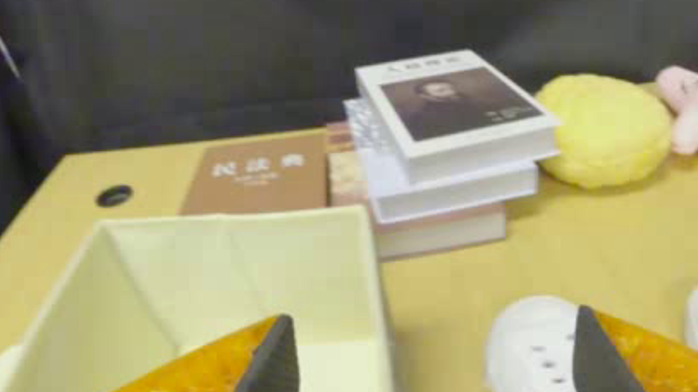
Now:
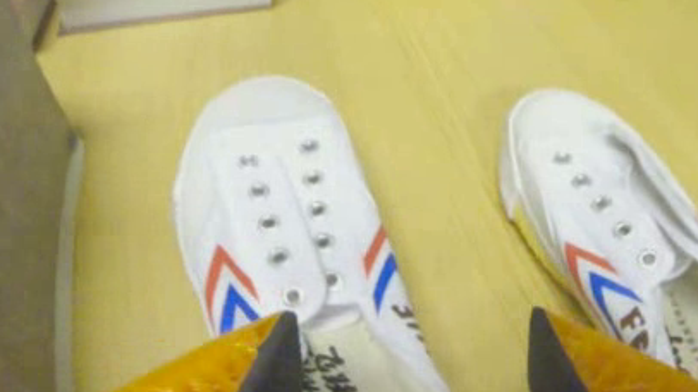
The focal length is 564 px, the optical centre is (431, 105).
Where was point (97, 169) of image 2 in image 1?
[418, 359]
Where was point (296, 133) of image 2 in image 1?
[562, 329]
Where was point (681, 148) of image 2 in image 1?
out of view
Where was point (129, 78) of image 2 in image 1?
[416, 296]
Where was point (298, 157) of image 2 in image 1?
[567, 343]
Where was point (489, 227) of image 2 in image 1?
hidden
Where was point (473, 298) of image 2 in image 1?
out of view
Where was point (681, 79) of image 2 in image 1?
out of view
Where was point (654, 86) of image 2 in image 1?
out of view
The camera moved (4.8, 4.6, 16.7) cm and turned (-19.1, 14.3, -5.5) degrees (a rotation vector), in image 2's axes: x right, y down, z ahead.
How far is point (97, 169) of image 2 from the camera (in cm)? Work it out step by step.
In image 1: (418, 359)
Lens distortion: too large to triangulate
Depth by eye ≈ 28.4 cm
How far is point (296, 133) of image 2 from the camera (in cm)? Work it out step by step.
In image 1: (562, 329)
Lens distortion: too large to triangulate
Depth by eye ≈ 25.9 cm
